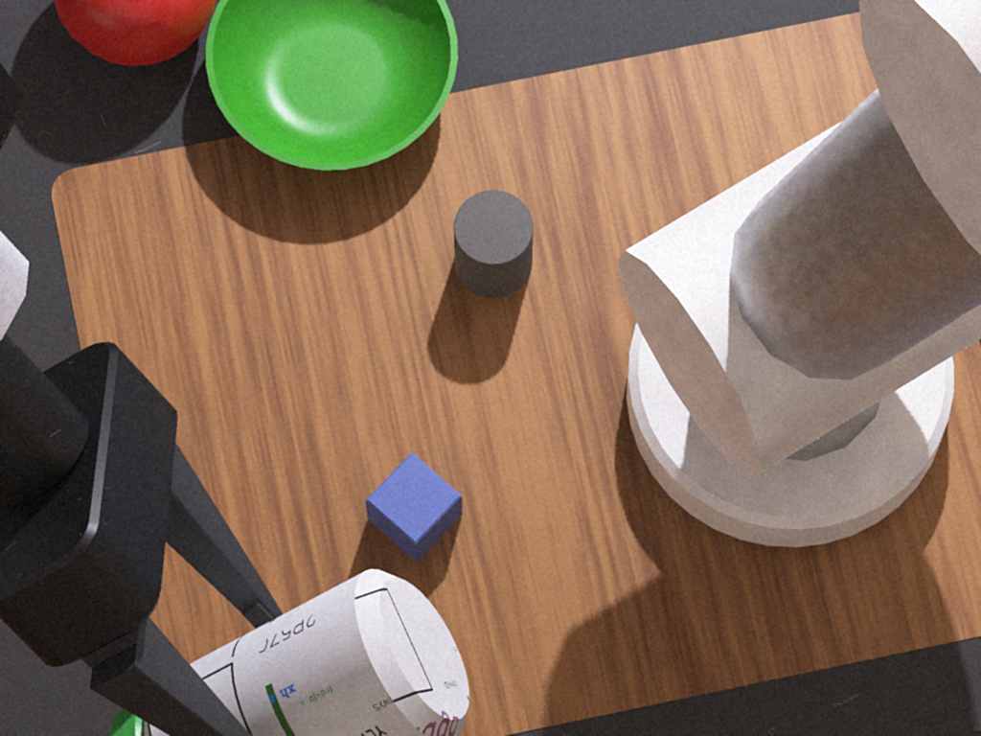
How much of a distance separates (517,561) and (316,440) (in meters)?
0.101

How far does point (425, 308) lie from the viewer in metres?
1.786

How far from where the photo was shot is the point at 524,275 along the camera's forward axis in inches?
70.01

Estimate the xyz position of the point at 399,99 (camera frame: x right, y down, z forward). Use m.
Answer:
(-0.040, -0.118, 1.810)

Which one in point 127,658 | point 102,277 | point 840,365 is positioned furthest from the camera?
point 102,277

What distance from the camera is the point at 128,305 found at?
70.32 inches

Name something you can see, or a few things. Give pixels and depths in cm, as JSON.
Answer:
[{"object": "cylinder", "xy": [493, 243], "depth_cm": 174.9}, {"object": "bowl", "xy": [330, 75], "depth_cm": 181.5}]

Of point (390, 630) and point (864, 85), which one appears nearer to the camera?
point (390, 630)

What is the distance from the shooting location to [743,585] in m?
1.746

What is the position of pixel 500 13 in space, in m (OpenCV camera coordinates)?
(0.004, -0.157, 1.829)

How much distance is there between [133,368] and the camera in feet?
4.573

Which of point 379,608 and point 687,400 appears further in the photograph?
point 687,400

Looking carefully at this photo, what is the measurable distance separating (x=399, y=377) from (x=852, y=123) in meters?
0.433

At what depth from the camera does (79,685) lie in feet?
5.687

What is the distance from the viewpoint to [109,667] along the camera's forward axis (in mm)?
1336

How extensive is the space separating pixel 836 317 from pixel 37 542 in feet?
1.046

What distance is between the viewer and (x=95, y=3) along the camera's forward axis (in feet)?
5.800

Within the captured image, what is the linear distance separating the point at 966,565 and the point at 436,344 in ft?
0.806
